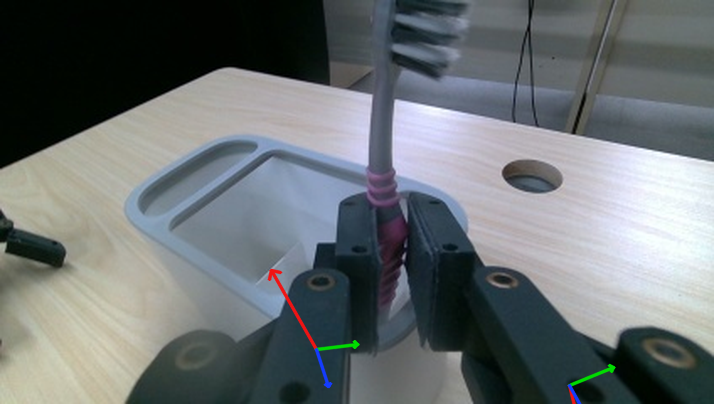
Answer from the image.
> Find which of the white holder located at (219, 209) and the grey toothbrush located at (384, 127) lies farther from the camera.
The white holder
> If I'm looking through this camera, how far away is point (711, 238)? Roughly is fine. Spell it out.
Twenty-five centimetres
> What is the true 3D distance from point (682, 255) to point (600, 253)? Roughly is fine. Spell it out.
Five centimetres
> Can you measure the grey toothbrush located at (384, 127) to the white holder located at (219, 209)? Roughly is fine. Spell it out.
Twelve centimetres
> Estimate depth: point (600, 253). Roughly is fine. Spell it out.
Twenty-five centimetres
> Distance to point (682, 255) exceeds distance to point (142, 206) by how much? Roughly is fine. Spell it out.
Seven centimetres
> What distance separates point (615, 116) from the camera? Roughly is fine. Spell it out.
One hundred fifty centimetres
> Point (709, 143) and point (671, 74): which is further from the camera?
Point (709, 143)
